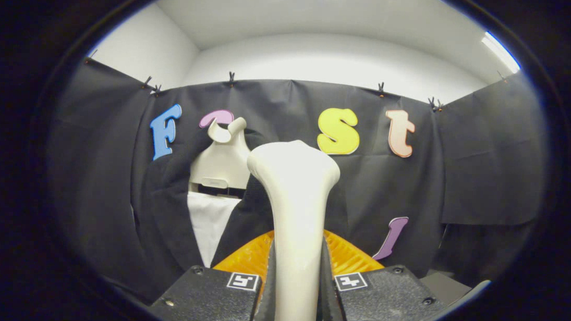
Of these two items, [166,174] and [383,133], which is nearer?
[166,174]

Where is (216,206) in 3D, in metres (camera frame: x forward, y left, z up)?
(0.232, 0.106, -0.078)

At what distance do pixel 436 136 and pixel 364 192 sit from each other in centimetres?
60.0

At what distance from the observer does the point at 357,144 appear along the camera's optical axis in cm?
70.0

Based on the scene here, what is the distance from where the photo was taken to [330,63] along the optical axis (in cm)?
80.4

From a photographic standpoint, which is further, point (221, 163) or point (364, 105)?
point (364, 105)

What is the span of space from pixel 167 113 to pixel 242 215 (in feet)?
3.046

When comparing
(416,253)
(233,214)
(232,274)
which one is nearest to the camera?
(232,274)

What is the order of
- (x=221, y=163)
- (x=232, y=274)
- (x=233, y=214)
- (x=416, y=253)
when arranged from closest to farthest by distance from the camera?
(x=232, y=274)
(x=233, y=214)
(x=221, y=163)
(x=416, y=253)

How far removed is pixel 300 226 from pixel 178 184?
0.231m

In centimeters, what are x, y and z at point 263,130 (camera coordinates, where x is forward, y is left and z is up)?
(74.8, 10.3, 15.8)

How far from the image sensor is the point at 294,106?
0.757 meters

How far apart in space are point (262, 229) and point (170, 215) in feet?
0.513

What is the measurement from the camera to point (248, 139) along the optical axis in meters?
0.292

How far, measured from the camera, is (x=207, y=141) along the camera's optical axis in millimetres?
274

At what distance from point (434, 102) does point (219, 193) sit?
1.215m

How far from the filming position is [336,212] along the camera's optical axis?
0.775ft

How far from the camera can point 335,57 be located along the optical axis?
81.1 cm

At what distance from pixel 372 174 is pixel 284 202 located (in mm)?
660

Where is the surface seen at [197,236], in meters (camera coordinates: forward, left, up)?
(0.219, 0.147, -0.140)

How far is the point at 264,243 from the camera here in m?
0.113

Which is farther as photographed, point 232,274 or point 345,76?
point 345,76

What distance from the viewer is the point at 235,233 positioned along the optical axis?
0.203 metres
